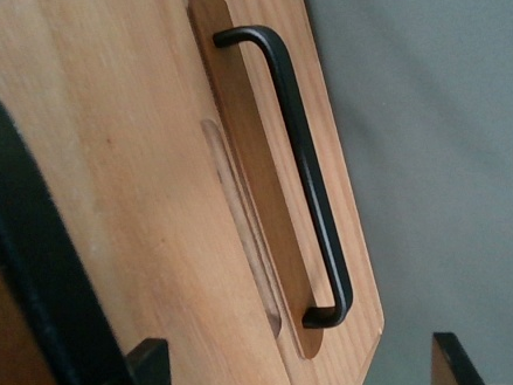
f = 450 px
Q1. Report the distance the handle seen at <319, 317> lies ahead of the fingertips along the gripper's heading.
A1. Approximately 3.9 inches.

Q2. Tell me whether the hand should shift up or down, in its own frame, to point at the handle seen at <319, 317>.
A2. Down.

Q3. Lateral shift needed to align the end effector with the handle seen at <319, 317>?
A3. 0.3 inches right.

